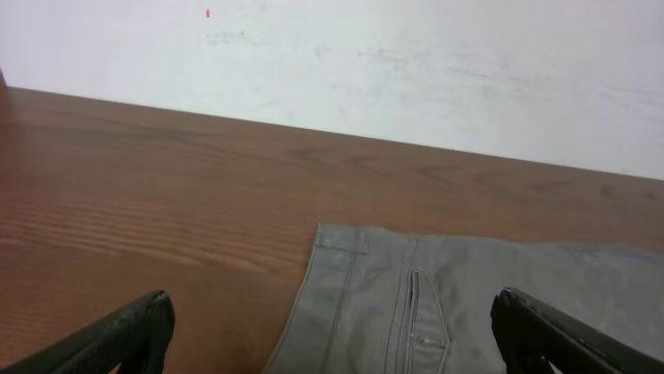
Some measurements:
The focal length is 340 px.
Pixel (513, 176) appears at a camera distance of 57 cm.
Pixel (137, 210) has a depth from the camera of 36 cm.
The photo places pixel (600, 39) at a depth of 52 cm.
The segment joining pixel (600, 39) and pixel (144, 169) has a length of 69 cm.
